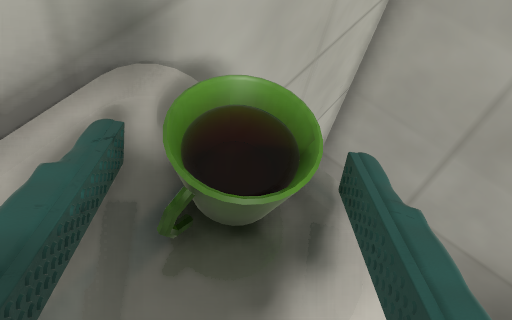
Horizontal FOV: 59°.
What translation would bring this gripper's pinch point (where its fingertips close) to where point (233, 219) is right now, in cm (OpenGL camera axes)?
(-0.1, -2.3, 0.2)

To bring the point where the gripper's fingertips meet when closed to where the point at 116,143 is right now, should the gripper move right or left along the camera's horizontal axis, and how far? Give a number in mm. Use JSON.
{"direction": "left", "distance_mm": 38}

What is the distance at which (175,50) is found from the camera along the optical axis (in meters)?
0.278

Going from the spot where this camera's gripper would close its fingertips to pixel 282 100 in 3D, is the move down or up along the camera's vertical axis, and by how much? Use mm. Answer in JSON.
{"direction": "up", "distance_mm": 21}

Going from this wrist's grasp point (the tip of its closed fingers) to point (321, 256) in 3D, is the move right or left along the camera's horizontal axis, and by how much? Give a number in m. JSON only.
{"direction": "right", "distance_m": 0.033}

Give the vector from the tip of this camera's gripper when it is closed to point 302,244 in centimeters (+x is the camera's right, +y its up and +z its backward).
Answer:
(2.6, -3.4, -0.9)

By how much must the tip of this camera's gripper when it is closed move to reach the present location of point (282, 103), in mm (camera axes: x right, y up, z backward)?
(18, 20, -5)

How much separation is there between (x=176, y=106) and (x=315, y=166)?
0.053 m

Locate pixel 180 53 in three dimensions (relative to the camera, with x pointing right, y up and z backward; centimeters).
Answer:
(-4.7, 6.7, -28.5)

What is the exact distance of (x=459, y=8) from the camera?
589 millimetres

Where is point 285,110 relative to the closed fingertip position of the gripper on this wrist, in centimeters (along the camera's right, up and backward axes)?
(1.9, 1.8, -0.5)

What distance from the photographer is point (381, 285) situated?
11.9 cm

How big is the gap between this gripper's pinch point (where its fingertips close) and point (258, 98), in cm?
2.6

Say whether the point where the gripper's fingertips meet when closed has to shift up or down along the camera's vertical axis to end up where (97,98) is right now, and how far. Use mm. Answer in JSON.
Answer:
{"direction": "up", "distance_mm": 26}

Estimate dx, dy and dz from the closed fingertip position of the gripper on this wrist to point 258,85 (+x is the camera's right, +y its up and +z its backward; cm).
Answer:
(0.8, 2.7, -0.5)

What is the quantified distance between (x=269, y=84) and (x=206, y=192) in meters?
0.053

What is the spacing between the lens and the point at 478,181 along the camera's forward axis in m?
0.743

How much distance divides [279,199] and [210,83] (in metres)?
0.053

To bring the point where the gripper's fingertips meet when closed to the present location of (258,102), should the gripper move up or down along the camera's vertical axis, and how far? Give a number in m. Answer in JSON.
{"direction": "up", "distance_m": 0.021}

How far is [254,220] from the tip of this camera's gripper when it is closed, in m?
0.026
